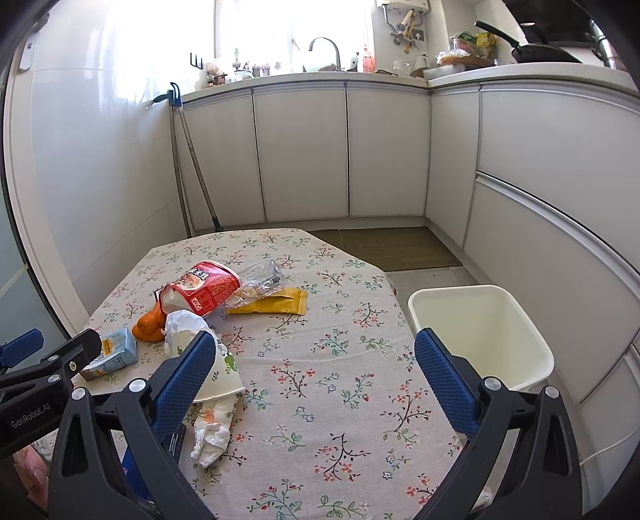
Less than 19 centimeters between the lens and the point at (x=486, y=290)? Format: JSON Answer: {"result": false}
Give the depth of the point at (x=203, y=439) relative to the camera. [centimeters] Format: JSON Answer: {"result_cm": 17.8}
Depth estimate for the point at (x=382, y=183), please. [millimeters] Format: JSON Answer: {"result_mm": 1092}
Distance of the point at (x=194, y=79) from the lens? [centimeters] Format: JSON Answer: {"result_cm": 98.7}
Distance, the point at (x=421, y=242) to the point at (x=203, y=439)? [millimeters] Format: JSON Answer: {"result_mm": 1141}
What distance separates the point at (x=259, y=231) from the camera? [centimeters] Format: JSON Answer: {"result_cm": 62.3}
